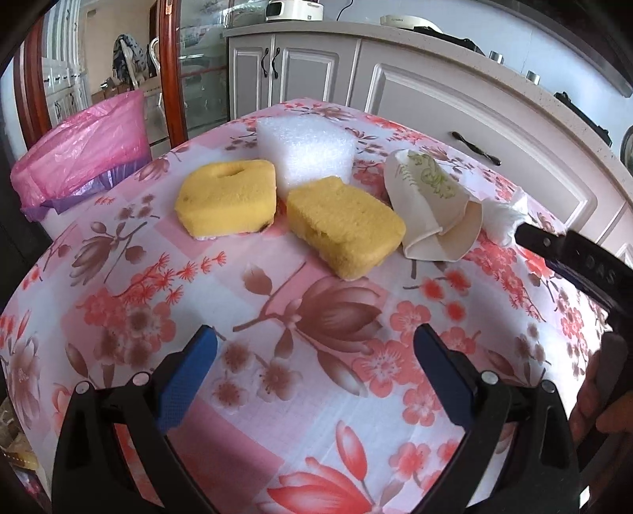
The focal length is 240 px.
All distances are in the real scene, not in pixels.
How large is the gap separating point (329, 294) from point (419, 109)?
543 millimetres

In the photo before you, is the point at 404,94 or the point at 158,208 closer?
the point at 158,208

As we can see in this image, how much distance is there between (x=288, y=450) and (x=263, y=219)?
0.424 feet

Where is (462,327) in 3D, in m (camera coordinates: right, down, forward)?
(0.094, 0.043, 0.132)

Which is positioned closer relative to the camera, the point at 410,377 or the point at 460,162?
the point at 410,377

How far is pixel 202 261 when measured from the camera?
143mm

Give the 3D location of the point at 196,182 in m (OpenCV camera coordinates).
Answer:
(-0.081, -0.053, 0.145)

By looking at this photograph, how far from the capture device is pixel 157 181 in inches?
7.62

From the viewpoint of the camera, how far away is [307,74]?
61.2 centimetres

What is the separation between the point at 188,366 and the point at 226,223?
0.090 metres

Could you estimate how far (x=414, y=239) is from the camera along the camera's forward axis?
0.155 meters

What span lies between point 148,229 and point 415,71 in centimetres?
59.3

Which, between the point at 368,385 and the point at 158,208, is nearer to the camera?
the point at 368,385

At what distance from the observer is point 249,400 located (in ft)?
0.320

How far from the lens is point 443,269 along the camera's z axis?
161 mm

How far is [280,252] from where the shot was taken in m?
0.154

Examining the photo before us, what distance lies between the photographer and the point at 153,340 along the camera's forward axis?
0.351ft

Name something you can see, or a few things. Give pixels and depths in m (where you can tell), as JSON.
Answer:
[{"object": "crushed paper cup", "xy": [431, 201], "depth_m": 0.161}, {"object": "floral tablecloth", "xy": [317, 300], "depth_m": 0.136}, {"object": "white foam block", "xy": [307, 150], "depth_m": 0.154}, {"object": "pink bag", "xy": [86, 150]}]
